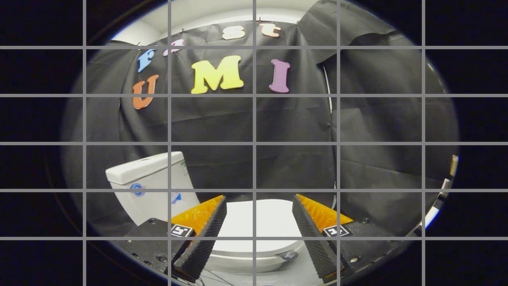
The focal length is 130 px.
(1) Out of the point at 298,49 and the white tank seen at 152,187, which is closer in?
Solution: Of the white tank seen at 152,187 and the point at 298,49, the one nearer the lens is the white tank seen at 152,187.
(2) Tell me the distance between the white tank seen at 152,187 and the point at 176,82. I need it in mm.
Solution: The 3D distance between the white tank seen at 152,187 and the point at 176,82 comes to 964 millimeters.
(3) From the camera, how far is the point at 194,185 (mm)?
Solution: Seen from the camera, the point at 194,185 lies at a depth of 1055 millimeters.
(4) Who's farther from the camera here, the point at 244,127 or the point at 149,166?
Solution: Of the pair the point at 244,127 and the point at 149,166, the one farther out is the point at 244,127.
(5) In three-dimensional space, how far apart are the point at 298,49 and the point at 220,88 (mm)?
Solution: The straight-line distance between the point at 298,49 and the point at 220,88 is 785 millimeters.
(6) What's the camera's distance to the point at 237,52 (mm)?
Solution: The estimated depth of the point at 237,52 from the camera is 833 millimeters.
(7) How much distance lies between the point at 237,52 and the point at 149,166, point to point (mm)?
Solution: The point at 237,52 and the point at 149,166 are 1061 millimeters apart.
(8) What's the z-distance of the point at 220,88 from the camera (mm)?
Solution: In this image, the depth of the point at 220,88 is roughly 899 millimeters.
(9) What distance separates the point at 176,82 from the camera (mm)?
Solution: Seen from the camera, the point at 176,82 lies at a depth of 857 millimeters.
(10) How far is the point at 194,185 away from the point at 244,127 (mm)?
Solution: A string stretched from the point at 194,185 to the point at 244,127 would measure 731 millimeters.
